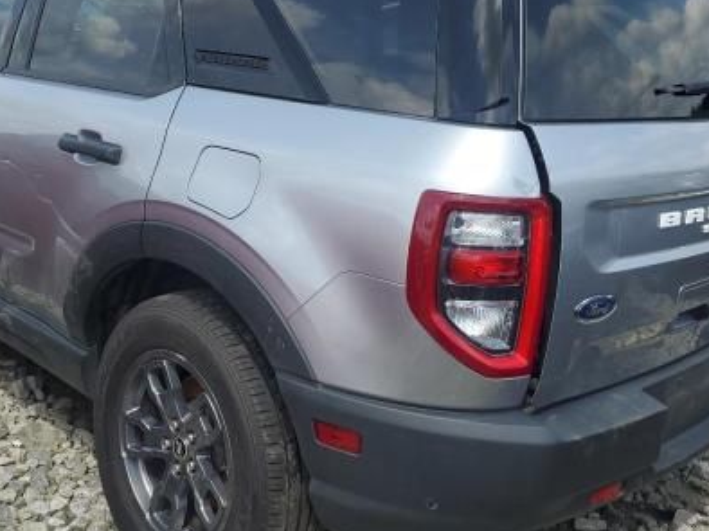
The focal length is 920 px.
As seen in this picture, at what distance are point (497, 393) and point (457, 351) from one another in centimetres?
13

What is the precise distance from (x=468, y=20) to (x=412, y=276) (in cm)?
55

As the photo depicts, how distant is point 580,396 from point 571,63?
0.74 meters

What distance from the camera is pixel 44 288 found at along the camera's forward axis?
9.30ft

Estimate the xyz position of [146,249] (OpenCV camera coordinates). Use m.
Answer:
(-0.54, -0.04, 2.37)

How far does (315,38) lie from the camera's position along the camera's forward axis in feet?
7.09

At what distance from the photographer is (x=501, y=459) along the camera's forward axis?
1.96 m

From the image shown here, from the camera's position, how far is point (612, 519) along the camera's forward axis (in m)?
3.07

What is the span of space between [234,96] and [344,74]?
12.9 inches

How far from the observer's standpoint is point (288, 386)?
6.84 ft

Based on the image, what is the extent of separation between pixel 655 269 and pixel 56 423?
228cm

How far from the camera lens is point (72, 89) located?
8.89ft

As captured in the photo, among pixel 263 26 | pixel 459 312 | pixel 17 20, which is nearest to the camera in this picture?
pixel 459 312

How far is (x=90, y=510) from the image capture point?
290 cm

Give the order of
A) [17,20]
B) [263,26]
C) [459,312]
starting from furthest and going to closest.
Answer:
[17,20] > [263,26] > [459,312]

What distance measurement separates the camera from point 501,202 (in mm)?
1849

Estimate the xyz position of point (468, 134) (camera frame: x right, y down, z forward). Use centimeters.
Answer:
(23, -27, 189)

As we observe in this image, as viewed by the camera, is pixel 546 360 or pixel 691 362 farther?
pixel 691 362

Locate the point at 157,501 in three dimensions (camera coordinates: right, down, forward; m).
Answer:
(-0.54, 0.65, 2.54)

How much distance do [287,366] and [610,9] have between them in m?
1.11

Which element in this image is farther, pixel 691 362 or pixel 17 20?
pixel 17 20

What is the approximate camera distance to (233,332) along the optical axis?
2.23 m

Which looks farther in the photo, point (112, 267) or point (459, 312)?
point (112, 267)
